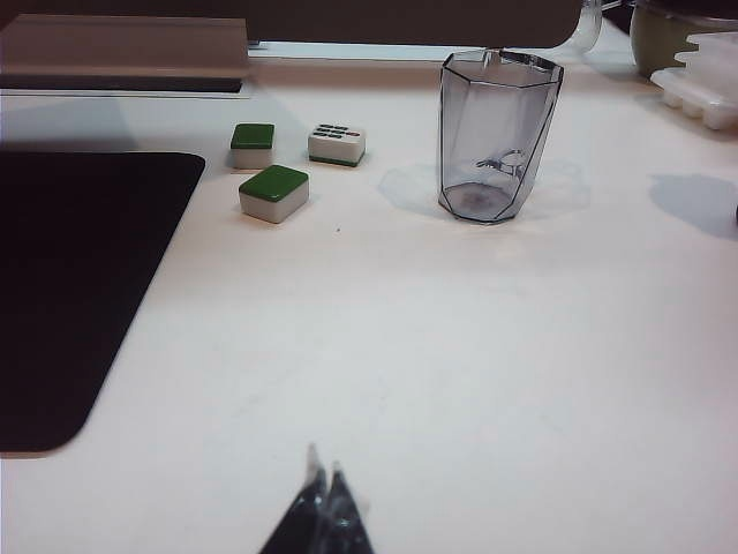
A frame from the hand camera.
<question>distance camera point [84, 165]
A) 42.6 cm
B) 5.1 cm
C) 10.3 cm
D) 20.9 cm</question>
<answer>A) 42.6 cm</answer>
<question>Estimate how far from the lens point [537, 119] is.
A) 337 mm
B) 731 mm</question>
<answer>A) 337 mm</answer>
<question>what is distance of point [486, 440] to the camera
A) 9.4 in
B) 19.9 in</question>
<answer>A) 9.4 in</answer>
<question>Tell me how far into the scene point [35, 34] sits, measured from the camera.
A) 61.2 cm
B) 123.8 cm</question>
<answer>A) 61.2 cm</answer>
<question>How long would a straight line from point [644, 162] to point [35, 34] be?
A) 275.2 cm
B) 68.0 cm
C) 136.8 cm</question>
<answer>B) 68.0 cm</answer>
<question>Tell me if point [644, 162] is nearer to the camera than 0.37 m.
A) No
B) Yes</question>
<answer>A) No</answer>
